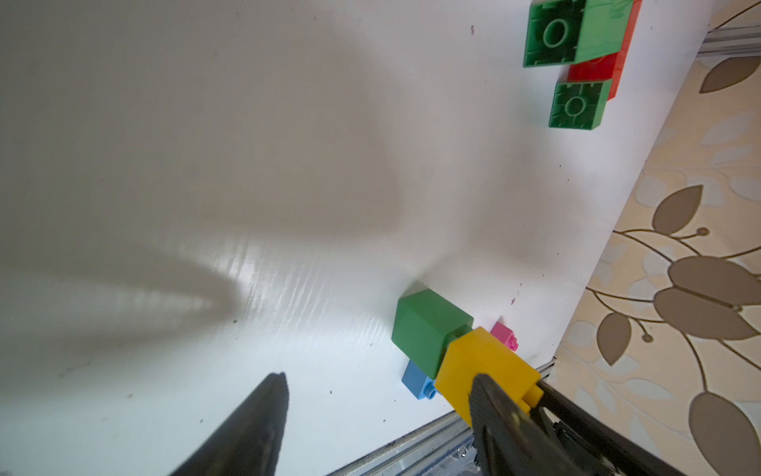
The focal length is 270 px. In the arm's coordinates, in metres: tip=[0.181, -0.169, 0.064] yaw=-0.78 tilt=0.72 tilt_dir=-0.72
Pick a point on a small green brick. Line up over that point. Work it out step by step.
Small green brick: pixel (577, 30)
Spot straight below the gripper: (311, 312)
Error right in the image ≈ 0.165 m
Error up in the image ≈ 0.124 m
Image right, in the arm's axes = (cos(yaw), sin(yaw)) = (cos(-0.78), sin(-0.78)) = (0.711, -0.703)
Image up, in the arm's axes = (-sin(yaw), cos(yaw)) = (0.703, 0.711)
Move = error right × image right + error up × image up = 0.165 × (0.711, -0.703) + 0.124 × (0.703, 0.711) = (0.204, -0.028) m
Target = tip + move = (0.181, -0.169) + (0.204, -0.028) = (0.385, -0.197) m
Length of the move = √(0.204² + (-0.028)²) = 0.206 m
Lined up before the move (within 0.02 m)? 0.206 ≥ 0.02, so no
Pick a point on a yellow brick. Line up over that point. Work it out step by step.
Yellow brick: pixel (477, 354)
Spot straight below the gripper: (311, 312)
Error right in the image ≈ 0.066 m
Error up in the image ≈ -0.028 m
Image right, in the arm's axes = (cos(yaw), sin(yaw)) = (cos(-0.78), sin(-0.78)) = (0.711, -0.703)
Image up, in the arm's axes = (-sin(yaw), cos(yaw)) = (0.703, 0.711)
Move = error right × image right + error up × image up = 0.066 × (0.711, -0.703) + (-0.028) × (0.703, 0.711) = (0.027, -0.066) m
Target = tip + move = (0.181, -0.169) + (0.027, -0.066) = (0.208, -0.235) m
Length of the move = √(0.027² + (-0.066)²) = 0.071 m
Lined up before the move (within 0.02 m)? 0.071 ≥ 0.02, so no
